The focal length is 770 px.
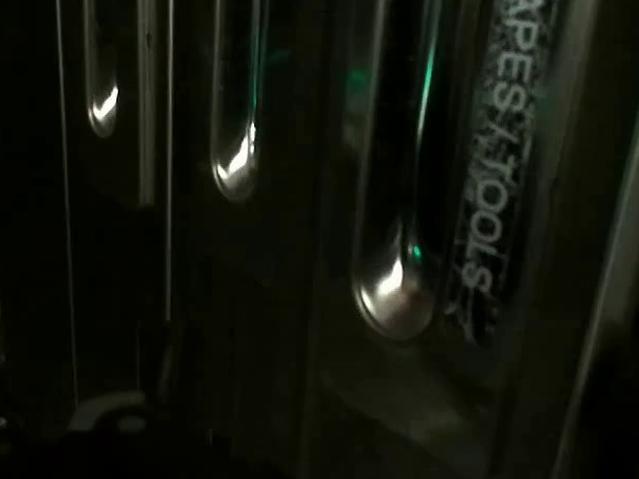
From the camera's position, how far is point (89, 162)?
34.0 cm

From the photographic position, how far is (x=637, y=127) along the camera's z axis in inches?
5.19

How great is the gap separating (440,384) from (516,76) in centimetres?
6.9

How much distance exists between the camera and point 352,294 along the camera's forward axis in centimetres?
18.6

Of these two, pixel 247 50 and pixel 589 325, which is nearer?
pixel 589 325

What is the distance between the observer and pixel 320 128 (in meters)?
0.185

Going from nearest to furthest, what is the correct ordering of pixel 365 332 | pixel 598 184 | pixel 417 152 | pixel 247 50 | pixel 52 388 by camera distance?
pixel 598 184 → pixel 417 152 → pixel 365 332 → pixel 247 50 → pixel 52 388

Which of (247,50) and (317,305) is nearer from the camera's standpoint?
(317,305)

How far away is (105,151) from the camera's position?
1.070 ft

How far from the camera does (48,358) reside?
0.428m

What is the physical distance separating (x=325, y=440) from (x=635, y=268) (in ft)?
0.318

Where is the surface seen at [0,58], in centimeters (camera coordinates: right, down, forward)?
(-17.0, -9.7, 39.7)

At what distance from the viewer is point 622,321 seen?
0.494 ft

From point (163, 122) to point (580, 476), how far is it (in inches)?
7.62

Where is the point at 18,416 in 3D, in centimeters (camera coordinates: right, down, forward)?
(-19.9, 11.7, 49.3)

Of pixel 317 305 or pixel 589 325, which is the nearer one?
pixel 589 325

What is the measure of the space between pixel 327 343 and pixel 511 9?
0.311 ft

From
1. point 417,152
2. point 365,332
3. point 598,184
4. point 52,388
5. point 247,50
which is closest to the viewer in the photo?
point 598,184

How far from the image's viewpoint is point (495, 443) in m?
0.165

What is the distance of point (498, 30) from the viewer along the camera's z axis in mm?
142

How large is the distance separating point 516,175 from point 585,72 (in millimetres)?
22

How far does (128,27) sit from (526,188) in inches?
7.99

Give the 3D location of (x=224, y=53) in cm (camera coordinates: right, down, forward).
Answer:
(-3.2, -6.2, 25.4)
